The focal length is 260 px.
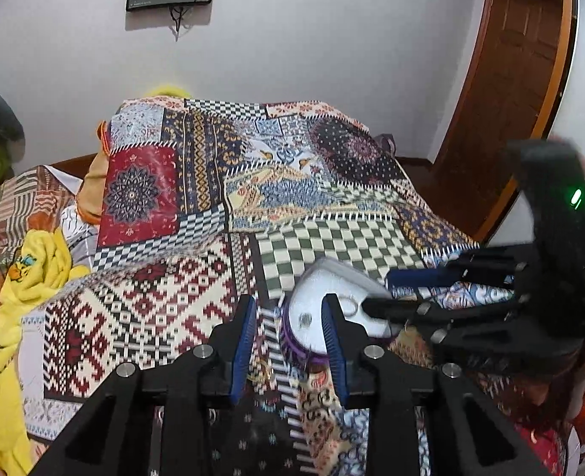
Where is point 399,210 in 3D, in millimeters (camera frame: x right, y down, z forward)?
(170, -44, 391)

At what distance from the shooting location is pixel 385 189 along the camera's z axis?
631 mm

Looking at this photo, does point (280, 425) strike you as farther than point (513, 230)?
No

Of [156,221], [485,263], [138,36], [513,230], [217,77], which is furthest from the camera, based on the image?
[217,77]

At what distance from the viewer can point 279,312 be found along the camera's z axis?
227 millimetres

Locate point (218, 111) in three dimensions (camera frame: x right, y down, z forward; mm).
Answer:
(-206, -352, 647)

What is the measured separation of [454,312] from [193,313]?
19.9 centimetres

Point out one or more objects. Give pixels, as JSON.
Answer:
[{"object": "brown door", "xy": [514, 72]}, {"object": "yellow cloth", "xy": [25, 268]}]

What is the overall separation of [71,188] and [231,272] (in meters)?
0.722

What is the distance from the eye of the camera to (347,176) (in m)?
0.617

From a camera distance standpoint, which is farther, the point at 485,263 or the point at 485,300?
the point at 485,300

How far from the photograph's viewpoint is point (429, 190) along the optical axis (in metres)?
1.831

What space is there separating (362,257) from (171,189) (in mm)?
364

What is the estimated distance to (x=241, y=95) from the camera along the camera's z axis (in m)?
1.228

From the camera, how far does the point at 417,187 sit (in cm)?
182.1

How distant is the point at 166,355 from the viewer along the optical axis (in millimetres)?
175

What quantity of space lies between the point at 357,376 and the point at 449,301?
261 millimetres

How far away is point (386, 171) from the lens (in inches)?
26.36
